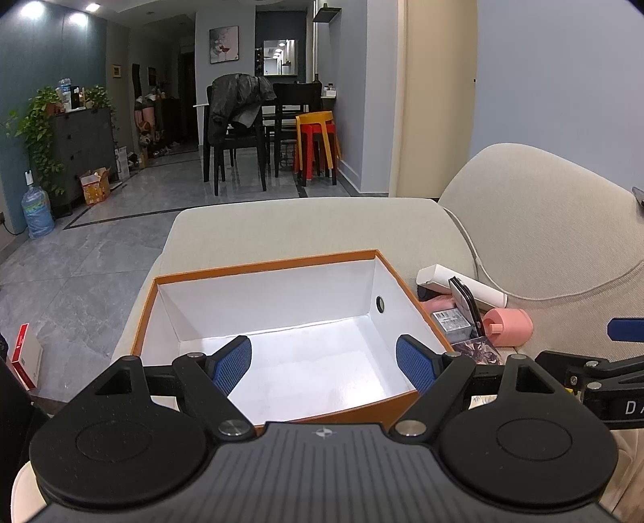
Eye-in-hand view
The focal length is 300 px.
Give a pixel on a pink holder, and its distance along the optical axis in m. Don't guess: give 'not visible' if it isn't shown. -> (509, 326), 0.41 m
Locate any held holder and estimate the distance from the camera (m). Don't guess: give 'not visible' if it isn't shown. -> not visible
